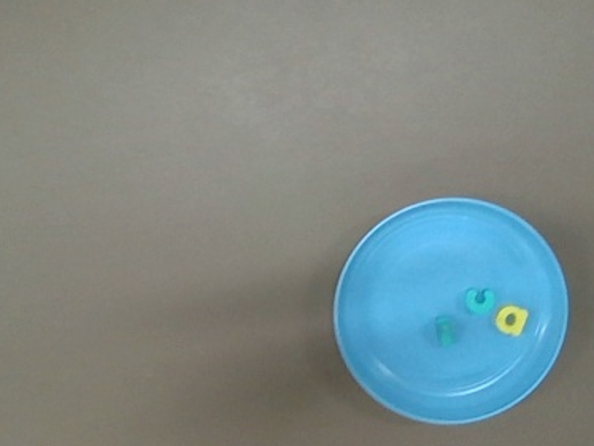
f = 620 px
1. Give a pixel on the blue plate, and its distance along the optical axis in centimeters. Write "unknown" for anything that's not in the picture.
[401, 351], 55 cm
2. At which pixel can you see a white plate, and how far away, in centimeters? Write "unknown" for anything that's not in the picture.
unknown
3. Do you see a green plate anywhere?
no
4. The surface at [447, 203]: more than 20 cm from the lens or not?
yes
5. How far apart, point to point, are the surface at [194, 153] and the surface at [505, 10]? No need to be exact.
It's about 29 cm.
